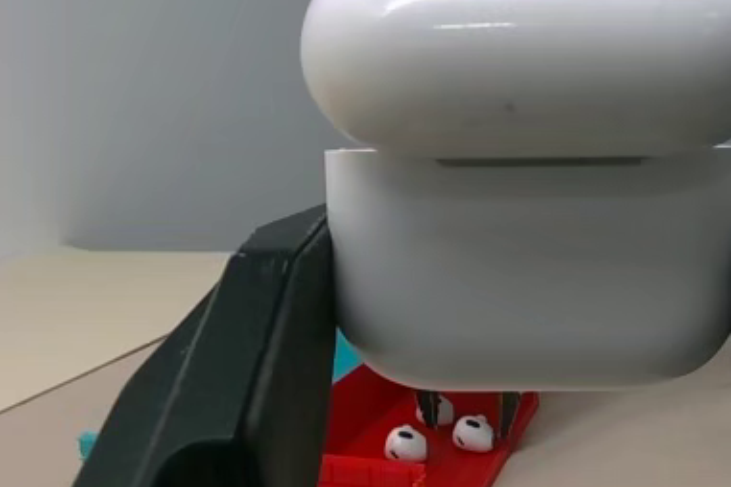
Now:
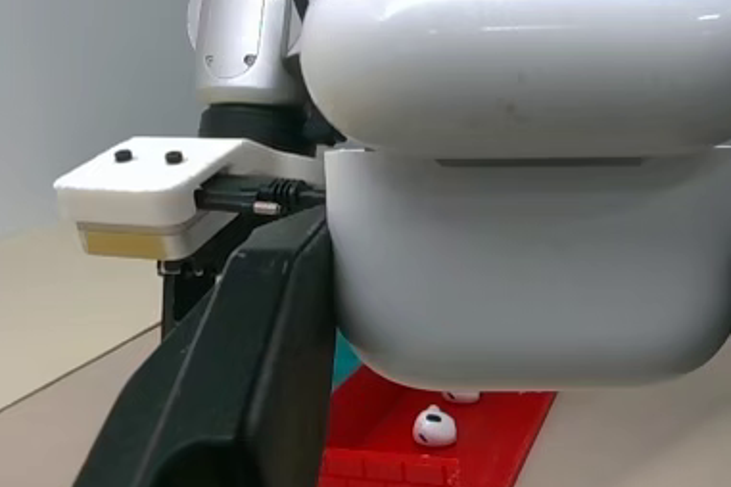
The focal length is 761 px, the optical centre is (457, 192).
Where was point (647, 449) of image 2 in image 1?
[615, 473]
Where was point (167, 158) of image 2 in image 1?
moved
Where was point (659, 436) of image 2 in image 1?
[627, 461]
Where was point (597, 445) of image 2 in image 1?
[566, 468]
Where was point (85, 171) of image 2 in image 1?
moved
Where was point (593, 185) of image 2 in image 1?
moved
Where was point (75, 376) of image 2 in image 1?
[64, 390]
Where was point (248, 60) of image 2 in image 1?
moved
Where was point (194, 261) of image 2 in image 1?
moved
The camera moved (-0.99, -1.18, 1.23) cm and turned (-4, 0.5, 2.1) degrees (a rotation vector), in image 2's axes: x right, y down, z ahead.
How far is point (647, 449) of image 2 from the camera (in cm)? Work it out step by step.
In image 1: (615, 473)
Lens distortion: small
Corrected for the turn = (615, 473) rotated by (4, -0.5, -2.1) degrees = (614, 408)
Shift in y = 408 − 449 = -41 px
Pixels from centre = 408 − 192 = 216 px
Depth = (focal length × move down − pixels from centre × move ahead) / shift = (761 × (-1.18) − 216 × 1.23) / (-41) = (-897.98 − 265.68) / (-41) = -1163.66 / (-41) = 28.4 cm
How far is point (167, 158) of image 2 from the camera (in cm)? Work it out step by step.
In image 1: it moved, so can't triangulate
Depth ≈ 22.7 cm
